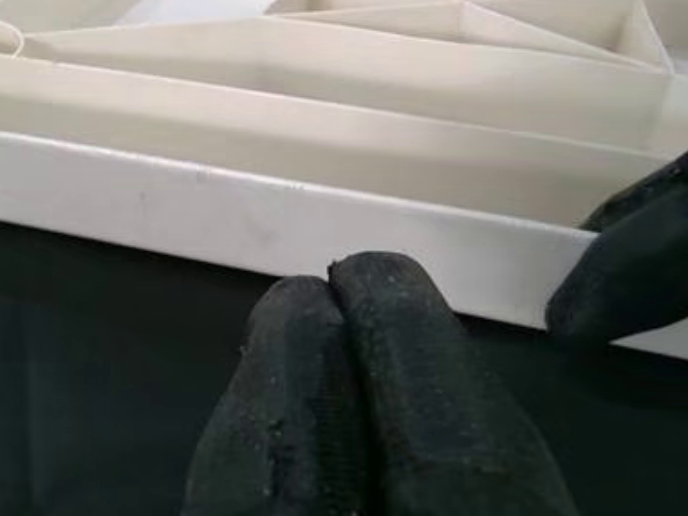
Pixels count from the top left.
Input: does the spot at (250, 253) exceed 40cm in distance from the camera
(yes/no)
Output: no
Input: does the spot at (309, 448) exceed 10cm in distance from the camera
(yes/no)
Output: no
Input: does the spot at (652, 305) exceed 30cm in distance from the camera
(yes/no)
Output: no
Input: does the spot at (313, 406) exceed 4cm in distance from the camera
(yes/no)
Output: yes
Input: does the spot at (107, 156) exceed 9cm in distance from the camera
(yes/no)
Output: yes
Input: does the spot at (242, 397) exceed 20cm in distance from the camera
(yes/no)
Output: no
